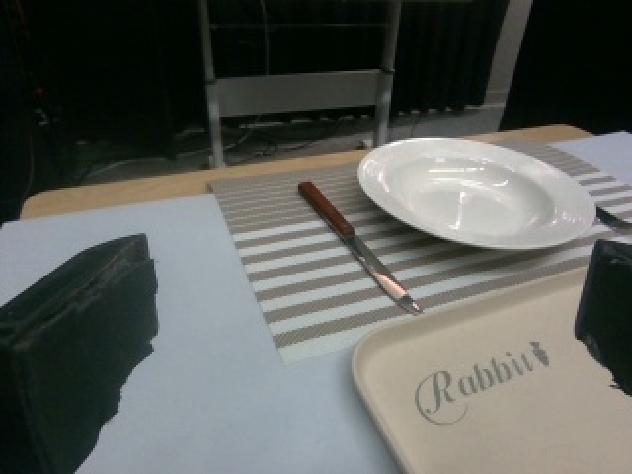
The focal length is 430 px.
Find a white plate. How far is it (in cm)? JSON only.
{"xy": [467, 190], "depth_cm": 44.7}
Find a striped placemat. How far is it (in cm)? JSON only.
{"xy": [324, 303], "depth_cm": 30.9}
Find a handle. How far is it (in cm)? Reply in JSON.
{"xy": [309, 192], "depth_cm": 42.4}
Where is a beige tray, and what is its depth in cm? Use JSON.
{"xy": [536, 417], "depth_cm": 23.6}
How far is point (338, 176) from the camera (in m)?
0.480
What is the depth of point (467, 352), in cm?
27.3
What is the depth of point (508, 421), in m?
0.233
